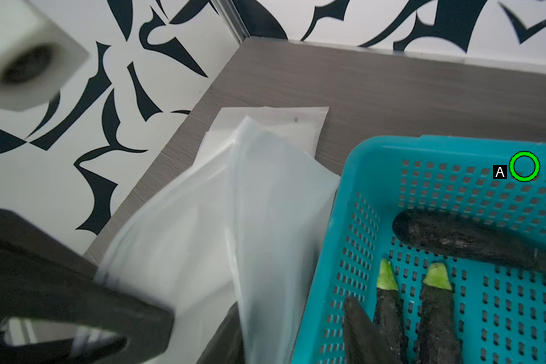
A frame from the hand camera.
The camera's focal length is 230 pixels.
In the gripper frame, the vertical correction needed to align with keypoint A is eleven millimetres up.
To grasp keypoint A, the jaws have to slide right.
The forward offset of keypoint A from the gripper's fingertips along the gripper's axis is one hundred four millimetres.
